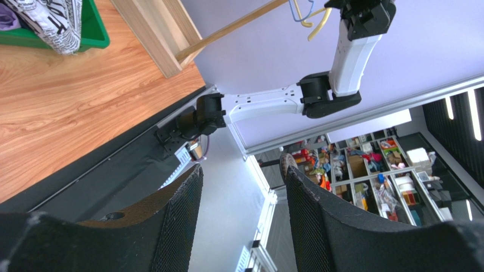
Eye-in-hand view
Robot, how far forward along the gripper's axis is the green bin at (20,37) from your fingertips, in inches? 9.4
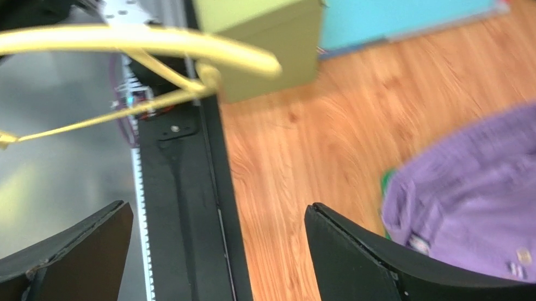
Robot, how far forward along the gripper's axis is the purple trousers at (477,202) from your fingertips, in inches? 5.6
